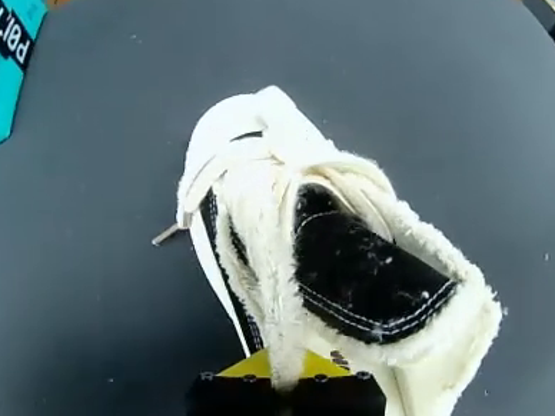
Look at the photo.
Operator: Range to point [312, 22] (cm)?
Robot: About 25.0 centimetres
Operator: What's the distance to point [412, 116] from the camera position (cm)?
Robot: About 22.5 centimetres
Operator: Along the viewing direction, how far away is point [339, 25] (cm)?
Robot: About 25.1 centimetres
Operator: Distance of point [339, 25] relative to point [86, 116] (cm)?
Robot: About 24.4 centimetres
